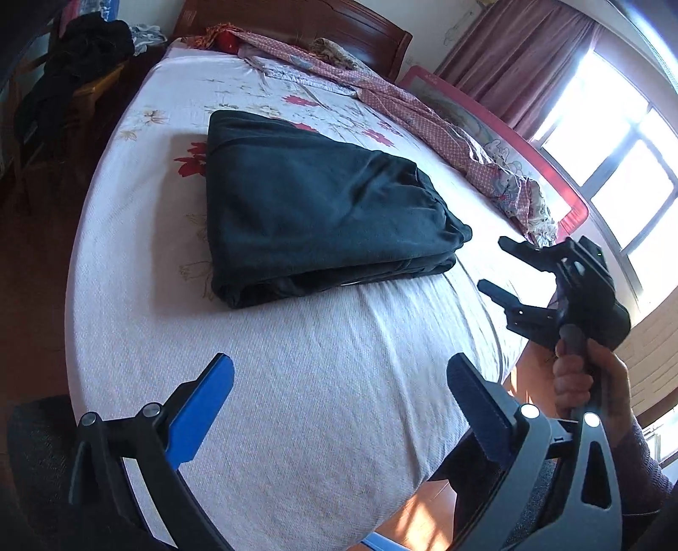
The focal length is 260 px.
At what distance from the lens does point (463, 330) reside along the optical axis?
28.5 cm

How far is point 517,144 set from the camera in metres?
1.15

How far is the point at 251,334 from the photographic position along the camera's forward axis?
0.542 feet

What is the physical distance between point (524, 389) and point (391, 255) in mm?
1514

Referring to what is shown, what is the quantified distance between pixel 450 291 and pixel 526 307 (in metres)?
0.11

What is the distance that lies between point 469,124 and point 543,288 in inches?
53.19

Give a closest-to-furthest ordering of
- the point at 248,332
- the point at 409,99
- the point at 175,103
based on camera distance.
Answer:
the point at 248,332 → the point at 175,103 → the point at 409,99

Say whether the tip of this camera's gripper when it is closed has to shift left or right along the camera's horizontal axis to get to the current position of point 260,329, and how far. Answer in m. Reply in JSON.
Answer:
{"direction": "left", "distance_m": 0.052}

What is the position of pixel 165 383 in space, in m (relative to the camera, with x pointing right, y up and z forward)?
(-0.100, -0.058, 0.120)

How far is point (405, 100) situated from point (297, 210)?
3.802 ft

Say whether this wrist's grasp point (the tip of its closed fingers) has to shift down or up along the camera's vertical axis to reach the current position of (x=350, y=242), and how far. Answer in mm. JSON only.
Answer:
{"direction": "up", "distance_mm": 64}

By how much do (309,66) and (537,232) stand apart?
1.23 metres

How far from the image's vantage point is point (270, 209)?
18.0cm

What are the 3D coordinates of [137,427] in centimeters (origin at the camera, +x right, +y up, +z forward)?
(-6.0, -4.3, 5.1)

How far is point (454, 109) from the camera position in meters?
1.42

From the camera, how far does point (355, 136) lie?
0.53m

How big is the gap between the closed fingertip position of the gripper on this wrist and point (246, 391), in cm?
6.4

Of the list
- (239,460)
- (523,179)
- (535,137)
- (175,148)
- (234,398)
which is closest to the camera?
(239,460)

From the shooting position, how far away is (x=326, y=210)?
209 millimetres

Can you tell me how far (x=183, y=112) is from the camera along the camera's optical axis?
29.0cm

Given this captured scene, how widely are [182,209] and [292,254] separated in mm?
122

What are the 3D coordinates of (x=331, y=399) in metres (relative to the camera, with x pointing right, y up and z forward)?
(-0.004, -0.078, 0.166)

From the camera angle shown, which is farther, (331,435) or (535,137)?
(535,137)

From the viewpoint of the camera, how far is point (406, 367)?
0.21 metres

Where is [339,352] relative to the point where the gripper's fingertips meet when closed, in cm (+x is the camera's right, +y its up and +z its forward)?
(0.1, -1.6, 5.9)

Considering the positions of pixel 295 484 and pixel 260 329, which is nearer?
pixel 295 484
